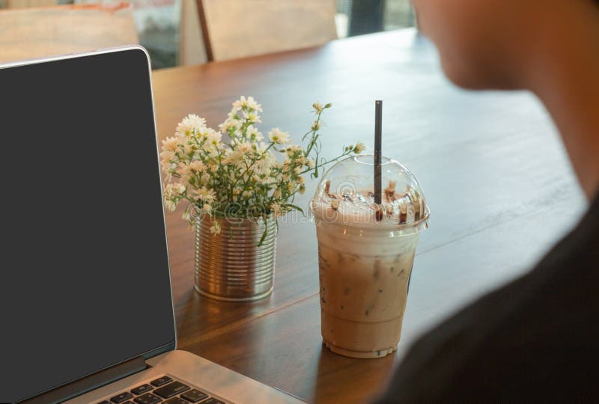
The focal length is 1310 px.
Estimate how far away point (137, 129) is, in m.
1.039
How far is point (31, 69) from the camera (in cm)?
98.3
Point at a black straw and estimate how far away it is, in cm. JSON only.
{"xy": [377, 150], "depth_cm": 108.8}
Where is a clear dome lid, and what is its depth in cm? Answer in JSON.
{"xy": [359, 196], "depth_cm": 108.7}
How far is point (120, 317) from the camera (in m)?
1.031
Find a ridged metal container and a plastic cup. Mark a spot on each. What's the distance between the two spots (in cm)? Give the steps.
Ridged metal container: pixel (234, 259), depth ≈ 115.1 cm
Plastic cup: pixel (365, 253), depth ≈ 106.5 cm
Gap in the image plane ≈ 11.1 cm
Depth gap = 115.1 - 106.5 = 8.6 cm
Distance = √(gap in the image plane² + depth gap²) = √(11.1² + 8.6²) = 14.0 cm
